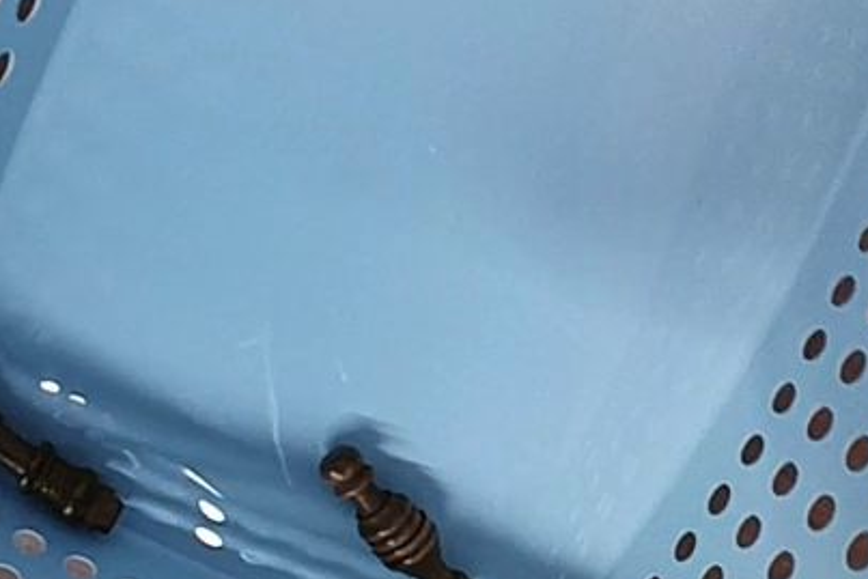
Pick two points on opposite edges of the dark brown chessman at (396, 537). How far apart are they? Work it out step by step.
Real size ~ 1.6 cm
Edges: (378, 556), (424, 511)
Apparent size = sqrt((424 - 378)**2 + (556 - 511)**2) = 64 px
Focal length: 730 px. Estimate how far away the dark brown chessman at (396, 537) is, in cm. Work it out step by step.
Distance from the camera = focal length * real size / apparent size = 730 * 1.6 / 64 = 18.2 cm
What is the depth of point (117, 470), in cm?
18.5
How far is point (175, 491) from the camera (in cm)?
18.7
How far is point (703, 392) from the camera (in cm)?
17.4
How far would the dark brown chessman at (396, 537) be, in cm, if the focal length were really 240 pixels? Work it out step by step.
Distance from the camera = focal length * real size / apparent size = 240 * 1.6 / 64 = 6.0 cm
